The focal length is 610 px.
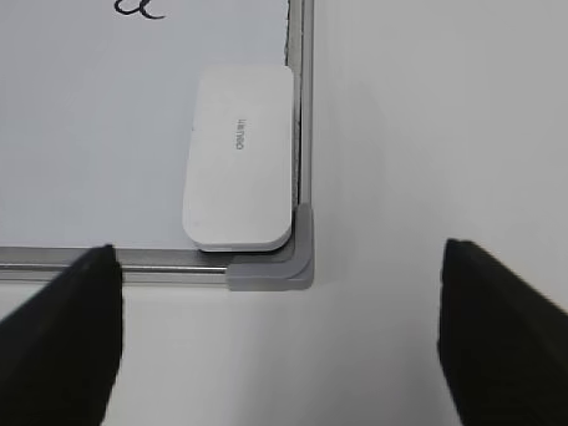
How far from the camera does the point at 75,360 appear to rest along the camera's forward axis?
0.318ft

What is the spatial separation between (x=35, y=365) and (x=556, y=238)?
1.091ft

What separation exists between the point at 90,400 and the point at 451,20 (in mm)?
415

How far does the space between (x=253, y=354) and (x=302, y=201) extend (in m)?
0.094

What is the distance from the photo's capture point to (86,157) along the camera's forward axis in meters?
0.392

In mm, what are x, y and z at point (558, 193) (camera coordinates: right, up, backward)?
(165, 12, -371)

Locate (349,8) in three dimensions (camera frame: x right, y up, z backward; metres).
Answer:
(0.050, 0.157, -0.457)

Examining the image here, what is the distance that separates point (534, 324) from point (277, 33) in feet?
1.260

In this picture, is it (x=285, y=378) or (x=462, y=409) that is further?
(x=285, y=378)

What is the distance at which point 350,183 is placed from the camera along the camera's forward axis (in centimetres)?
38.0

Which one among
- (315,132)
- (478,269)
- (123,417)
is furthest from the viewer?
(315,132)

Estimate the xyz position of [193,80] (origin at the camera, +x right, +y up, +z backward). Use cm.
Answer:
(-6.3, 9.3, -42.1)

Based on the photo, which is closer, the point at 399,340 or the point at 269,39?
the point at 399,340

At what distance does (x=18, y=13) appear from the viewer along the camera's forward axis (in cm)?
46.2

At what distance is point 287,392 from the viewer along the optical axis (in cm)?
32.1

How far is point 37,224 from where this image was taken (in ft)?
1.210

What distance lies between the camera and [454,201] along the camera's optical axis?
1.218 ft

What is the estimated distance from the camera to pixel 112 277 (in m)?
0.113

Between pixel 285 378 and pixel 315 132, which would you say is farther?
pixel 315 132

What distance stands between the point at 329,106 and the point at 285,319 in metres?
0.151

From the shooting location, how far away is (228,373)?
327 millimetres

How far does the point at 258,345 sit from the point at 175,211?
0.096 m

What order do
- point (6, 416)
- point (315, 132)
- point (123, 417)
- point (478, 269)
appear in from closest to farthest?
point (6, 416)
point (478, 269)
point (123, 417)
point (315, 132)
